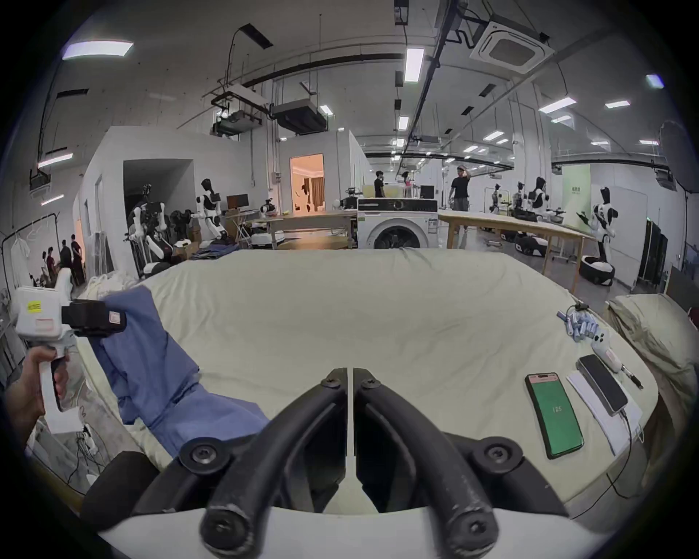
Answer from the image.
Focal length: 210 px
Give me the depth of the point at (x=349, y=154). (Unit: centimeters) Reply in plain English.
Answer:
Measured from the camera, the point at (x=349, y=154) is 555.7 cm away.
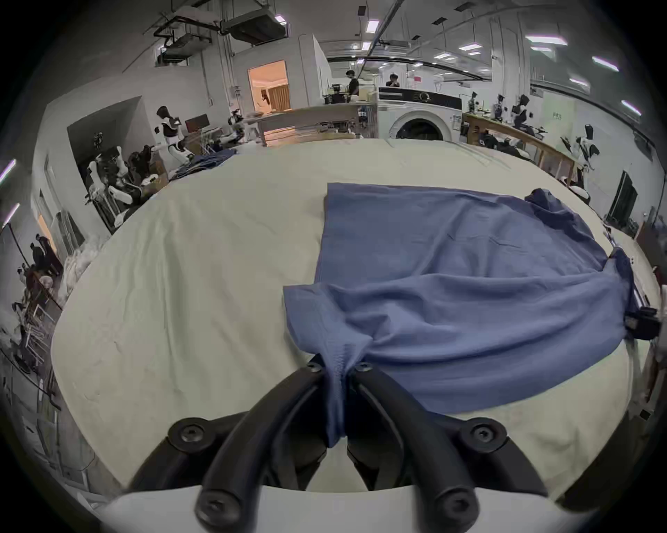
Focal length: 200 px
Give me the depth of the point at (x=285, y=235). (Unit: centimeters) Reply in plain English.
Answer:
Measured from the camera, the point at (x=285, y=235) is 25.8 cm away.
